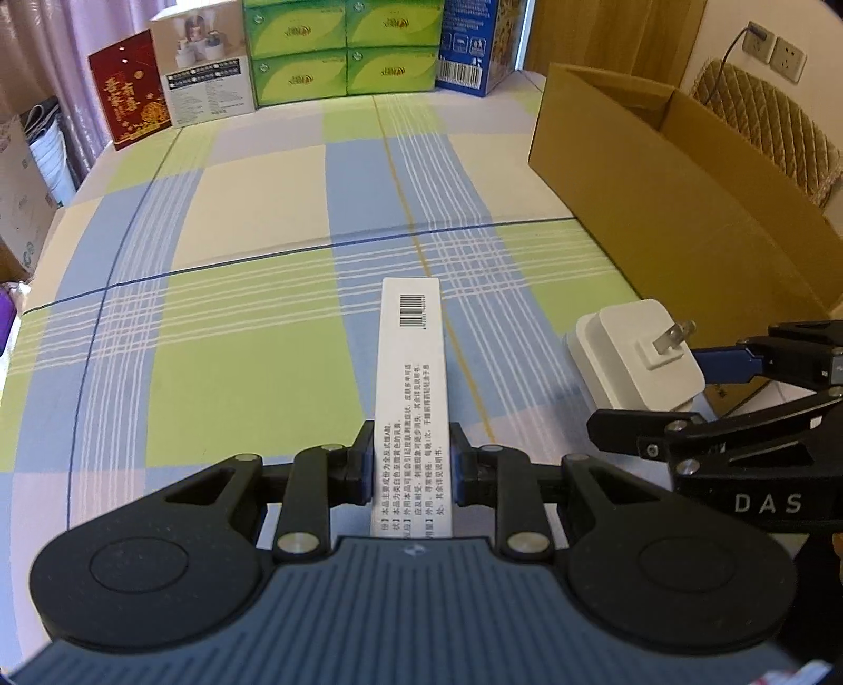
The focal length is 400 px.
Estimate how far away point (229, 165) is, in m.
0.381
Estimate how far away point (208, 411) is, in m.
0.223
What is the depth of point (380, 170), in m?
0.377
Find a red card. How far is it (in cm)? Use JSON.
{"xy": [128, 86], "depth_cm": 34.6}
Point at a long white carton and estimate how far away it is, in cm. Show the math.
Location: (412, 378)
Endpoints: (374, 407), (448, 407)
Span in pixels = 448 - 374 = 74 px
Real span ≈ 2.5 cm
Depth = focal length × real span / span in pixels = 400 × 2.5 / 74 = 13.5 cm
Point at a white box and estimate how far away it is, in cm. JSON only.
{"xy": [205, 78], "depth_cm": 39.3}
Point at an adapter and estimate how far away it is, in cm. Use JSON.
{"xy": [640, 364], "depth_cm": 14.7}
